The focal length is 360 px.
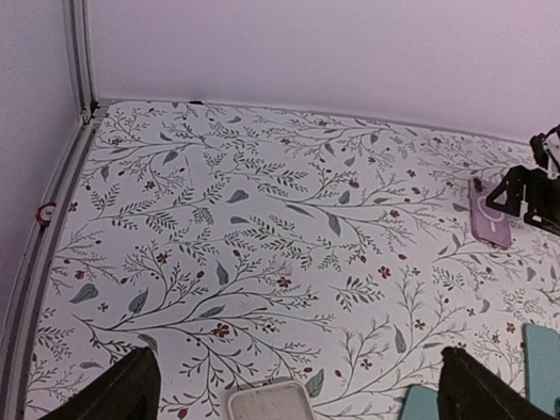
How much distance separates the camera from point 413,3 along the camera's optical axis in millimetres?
506

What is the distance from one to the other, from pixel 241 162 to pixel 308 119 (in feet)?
0.56

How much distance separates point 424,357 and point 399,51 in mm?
497

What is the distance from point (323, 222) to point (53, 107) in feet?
1.41

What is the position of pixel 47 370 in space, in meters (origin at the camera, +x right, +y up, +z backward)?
(-0.226, -0.158, -0.282)

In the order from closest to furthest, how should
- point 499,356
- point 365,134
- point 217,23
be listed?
point 499,356
point 217,23
point 365,134

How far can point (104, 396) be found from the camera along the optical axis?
70mm

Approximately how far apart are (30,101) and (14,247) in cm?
18.7

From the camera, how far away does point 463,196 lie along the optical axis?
556mm

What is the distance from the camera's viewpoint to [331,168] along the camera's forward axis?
54.0 centimetres

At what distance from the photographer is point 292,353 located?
34.9 cm

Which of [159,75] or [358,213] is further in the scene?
[159,75]

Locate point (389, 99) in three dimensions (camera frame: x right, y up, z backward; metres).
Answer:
(0.210, 0.211, -0.653)

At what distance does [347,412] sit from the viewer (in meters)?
0.31

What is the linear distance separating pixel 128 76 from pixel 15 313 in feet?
1.36

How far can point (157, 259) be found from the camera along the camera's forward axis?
38.9 centimetres

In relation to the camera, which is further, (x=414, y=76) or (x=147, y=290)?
(x=414, y=76)

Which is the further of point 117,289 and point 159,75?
point 159,75

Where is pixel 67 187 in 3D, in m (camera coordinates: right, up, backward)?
(-0.294, 0.028, -0.446)

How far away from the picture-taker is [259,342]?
0.35 meters

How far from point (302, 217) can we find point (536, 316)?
0.37 m

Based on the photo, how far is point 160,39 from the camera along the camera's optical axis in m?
0.52

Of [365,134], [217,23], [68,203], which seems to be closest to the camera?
[68,203]
